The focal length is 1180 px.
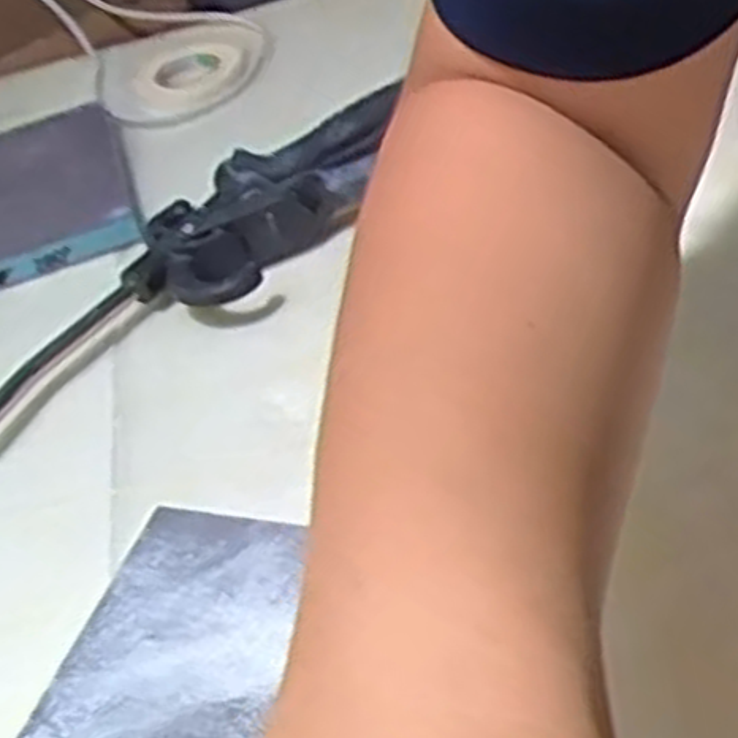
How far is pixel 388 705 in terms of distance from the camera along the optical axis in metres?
0.147

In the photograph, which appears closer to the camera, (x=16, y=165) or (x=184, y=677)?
(x=184, y=677)

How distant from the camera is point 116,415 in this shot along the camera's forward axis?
0.406 m

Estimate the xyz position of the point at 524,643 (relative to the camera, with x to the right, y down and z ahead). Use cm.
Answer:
(2.0, 3.5, 15.0)

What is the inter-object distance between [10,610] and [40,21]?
0.510 metres

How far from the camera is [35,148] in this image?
1.748 feet

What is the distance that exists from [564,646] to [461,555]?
20mm

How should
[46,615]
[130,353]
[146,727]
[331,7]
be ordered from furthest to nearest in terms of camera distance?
1. [331,7]
2. [130,353]
3. [46,615]
4. [146,727]

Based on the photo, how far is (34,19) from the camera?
2.503 feet

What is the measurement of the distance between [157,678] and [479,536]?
15.1cm

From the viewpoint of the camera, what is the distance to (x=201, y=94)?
56.9 centimetres

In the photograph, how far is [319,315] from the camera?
1.413 ft

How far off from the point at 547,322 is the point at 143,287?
25.6cm

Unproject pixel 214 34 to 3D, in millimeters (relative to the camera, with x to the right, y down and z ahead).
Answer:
(-79, -171, 609)

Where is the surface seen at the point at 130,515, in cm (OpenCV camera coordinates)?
(-7.5, 4.6, 37.5)

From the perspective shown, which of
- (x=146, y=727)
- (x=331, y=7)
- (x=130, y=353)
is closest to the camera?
(x=146, y=727)

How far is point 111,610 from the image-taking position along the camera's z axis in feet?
1.023

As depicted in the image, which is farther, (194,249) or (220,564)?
(194,249)

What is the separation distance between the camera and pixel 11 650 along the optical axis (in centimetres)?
35.4

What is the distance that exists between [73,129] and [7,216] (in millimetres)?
61

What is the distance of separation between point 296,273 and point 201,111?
0.150m

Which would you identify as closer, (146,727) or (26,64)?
(146,727)

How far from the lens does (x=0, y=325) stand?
18.77 inches
